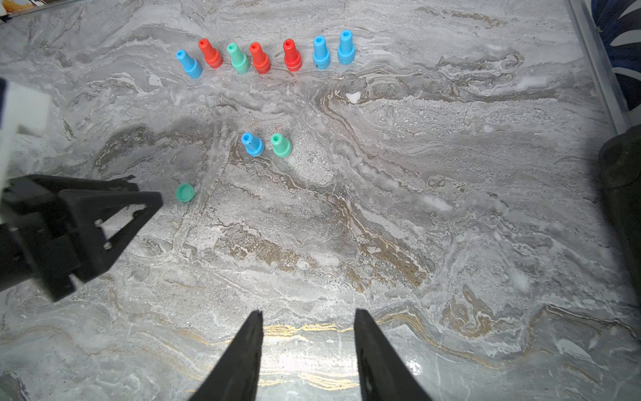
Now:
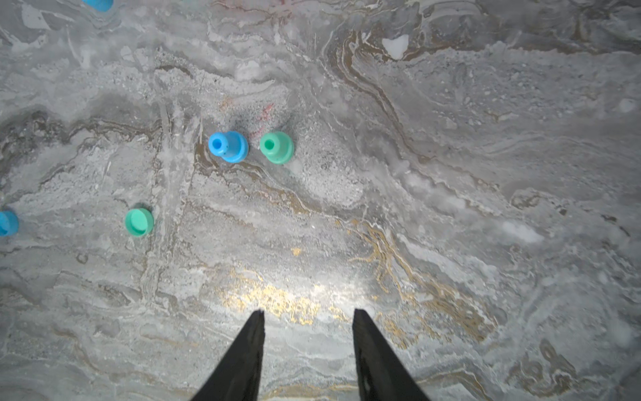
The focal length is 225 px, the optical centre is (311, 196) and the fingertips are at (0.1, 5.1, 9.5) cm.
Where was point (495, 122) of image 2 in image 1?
[412, 136]
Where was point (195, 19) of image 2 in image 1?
[244, 82]
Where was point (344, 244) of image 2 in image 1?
[319, 210]
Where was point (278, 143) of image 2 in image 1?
[281, 138]
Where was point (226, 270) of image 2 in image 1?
[236, 228]
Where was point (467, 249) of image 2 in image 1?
[402, 215]
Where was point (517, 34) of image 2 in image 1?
[420, 92]
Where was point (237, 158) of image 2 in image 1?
[256, 152]
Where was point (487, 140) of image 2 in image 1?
[409, 146]
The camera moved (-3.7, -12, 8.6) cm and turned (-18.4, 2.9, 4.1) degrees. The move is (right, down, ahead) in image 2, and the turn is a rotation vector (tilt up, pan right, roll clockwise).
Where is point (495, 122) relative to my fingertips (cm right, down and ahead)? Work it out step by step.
Same point in image 1: (412, 136)
Lens distortion: small
Without the rotation = (412, 136) rotated by (18.4, -2.9, -4.1) degrees = (405, 42)
Parallax in x = 405 - 495 = -90 px
Pixels from centre = 405 - 311 = 94 px
Depth = (focal length * move right - pixels from centre * move ahead) / parallax = (225 * (-3.7) - 94 * 8.6) / (-90) = (-832.5 - 808.4) / (-90) = -1640.9 / (-90) = 18.2 cm
Right of the camera: about 15.0 cm
Down from the camera: about -5.6 cm
From the fingertips = (right, down, depth) - fingertips = (15.0, -5.6, 18.2) - (0.1, 5.1, 9.5) = (14.9, -10.7, 8.7) cm
If I closed now, would that point be between the fingertips? no
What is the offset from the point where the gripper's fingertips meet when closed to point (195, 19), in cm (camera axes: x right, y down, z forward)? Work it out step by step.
Same point in image 1: (244, 82)
Lens distortion: small, but non-square pixels can throw off triangulation
Depth by eye: about 20.6 cm
Right of the camera: about -10.6 cm
Down from the camera: about -15.1 cm
From the fingertips = (right, down, depth) - fingertips = (-10.6, -15.1, 20.6) - (0.1, 5.1, 9.5) = (-10.7, -20.2, 11.1) cm
If I closed now, would that point be between the fingertips? no
